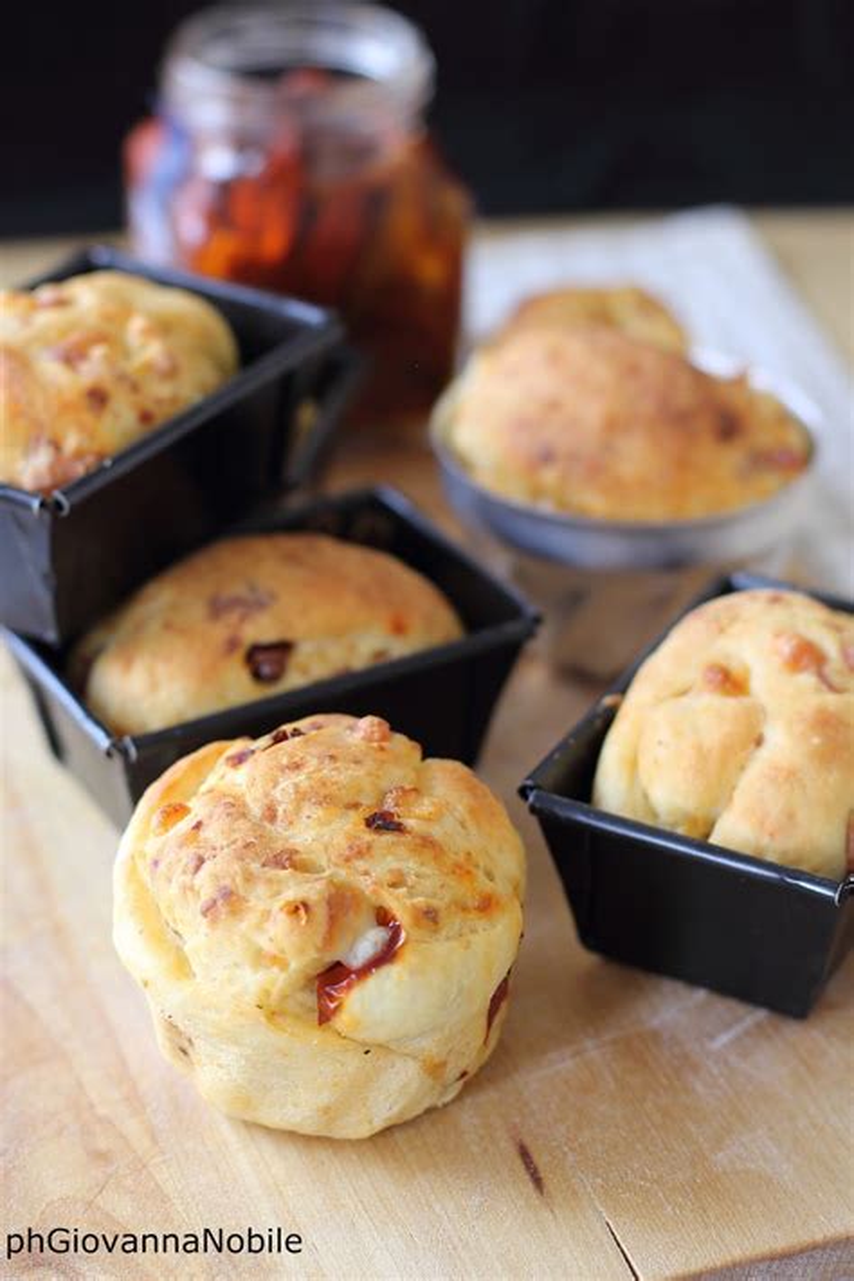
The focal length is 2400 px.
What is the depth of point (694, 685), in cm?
51.0
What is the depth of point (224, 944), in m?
0.459
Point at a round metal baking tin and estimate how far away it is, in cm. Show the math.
Position in the image: (633, 534)
Endpoints: (460, 512), (809, 490)
Size in pixels = √((809 - 460)² + (512 - 490)²) = 350 px
Physical size ≈ 8.7 cm
Depth = focal length · physical size / size in pixels = 2400 · 8.7 / 350 = 59.7 cm
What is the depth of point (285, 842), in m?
0.471
